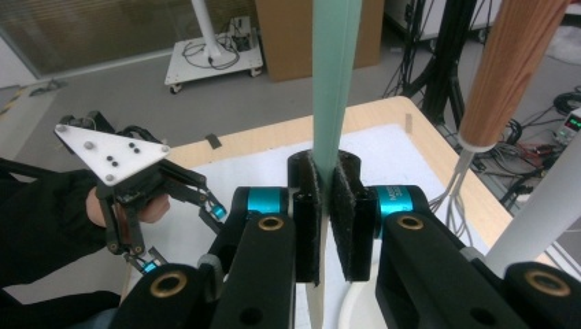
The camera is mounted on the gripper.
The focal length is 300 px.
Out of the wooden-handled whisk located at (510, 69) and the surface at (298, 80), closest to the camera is the wooden-handled whisk located at (510, 69).
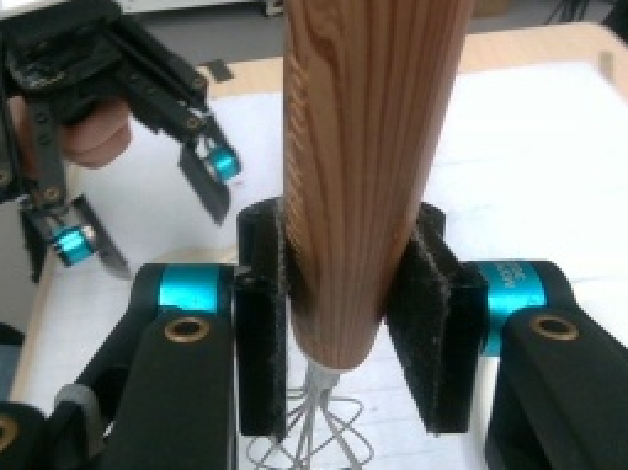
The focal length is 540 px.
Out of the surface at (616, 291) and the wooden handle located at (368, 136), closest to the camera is the wooden handle located at (368, 136).
